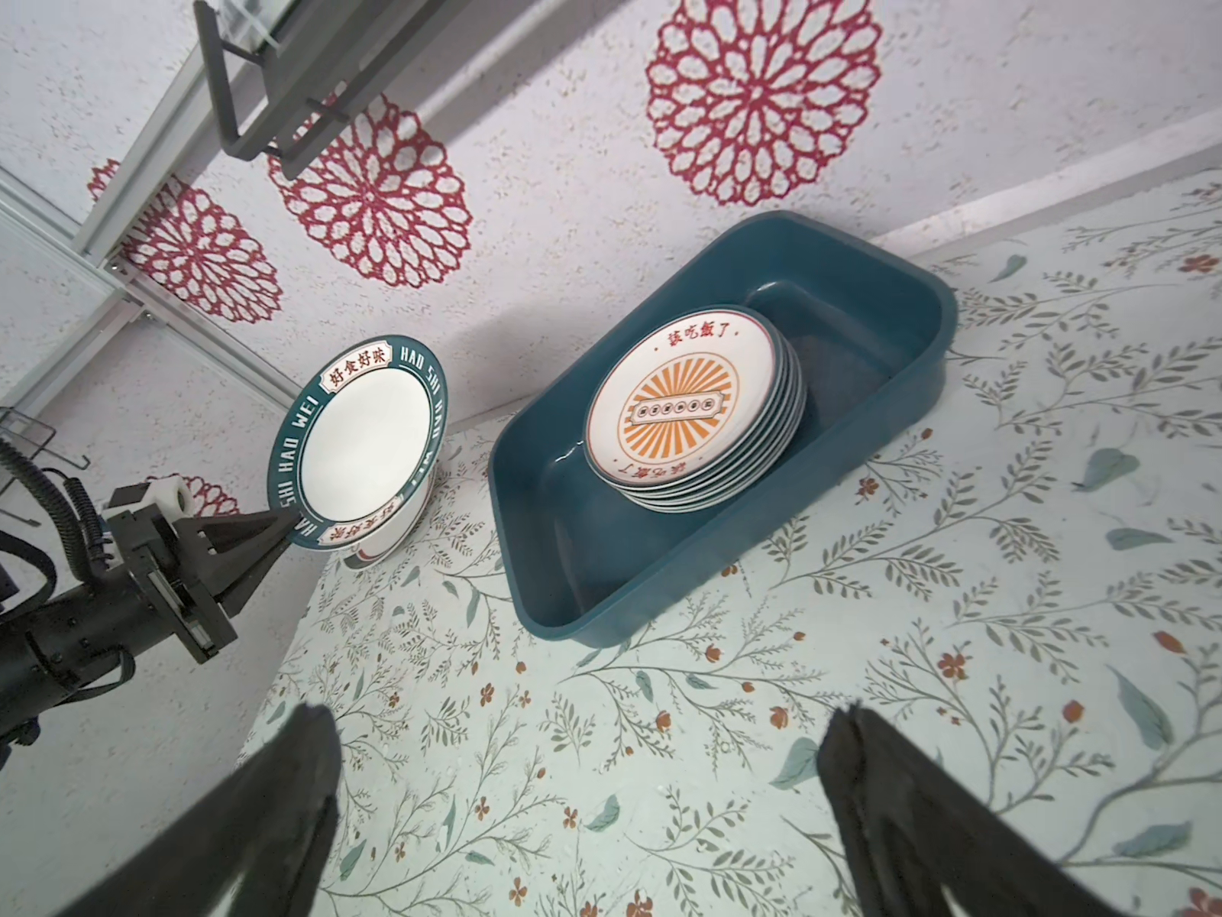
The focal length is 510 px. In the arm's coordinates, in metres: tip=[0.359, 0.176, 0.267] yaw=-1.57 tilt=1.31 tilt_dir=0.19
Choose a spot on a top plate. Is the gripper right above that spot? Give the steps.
Top plate: at (682, 396)
Going straight down, the gripper lands at: (898, 888)
Error right in the image ≈ -0.037 m
Error up in the image ≈ 0.306 m
Image right, in the arm's axes = (cos(yaw), sin(yaw)) = (cos(-1.57), sin(-1.57)) = (0.001, -1.000)
Image up, in the arm's axes = (-sin(yaw), cos(yaw)) = (1.000, 0.001)
Move = error right × image right + error up × image up = -0.037 × (0.001, -1.000) + 0.306 × (1.000, 0.001) = (0.306, 0.037) m
New position = tip + move = (0.359, 0.176) + (0.306, 0.037) = (0.665, 0.213) m
Distance to move = √(0.306² + 0.037²) = 0.308 m
Lined up (within 0.02 m)? 0.308 ≥ 0.02, so no
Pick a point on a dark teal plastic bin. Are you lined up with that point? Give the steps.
Dark teal plastic bin: at (606, 562)
Going straight down, the gripper lands at: (898, 888)
Error right in the image ≈ -0.147 m
Error up in the image ≈ 0.215 m
Image right, in the arm's axes = (cos(yaw), sin(yaw)) = (cos(-1.57), sin(-1.57)) = (0.001, -1.000)
Image up, in the arm's axes = (-sin(yaw), cos(yaw)) = (1.000, 0.001)
Move = error right × image right + error up × image up = -0.147 × (0.001, -1.000) + 0.215 × (1.000, 0.001) = (0.215, 0.147) m
New position = tip + move = (0.359, 0.176) + (0.215, 0.147) = (0.574, 0.323) m
Distance to move = √(0.215² + 0.147²) = 0.260 m
Lined up (within 0.02 m)? 0.260 ≥ 0.02, so no
